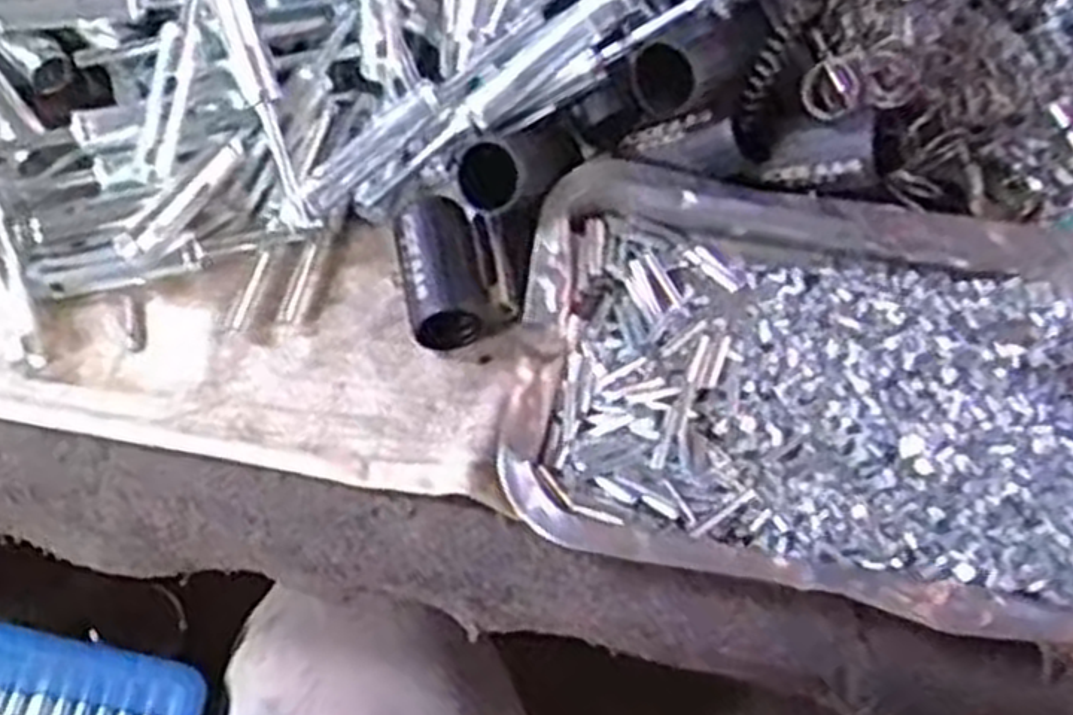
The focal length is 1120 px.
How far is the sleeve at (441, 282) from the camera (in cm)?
49.9
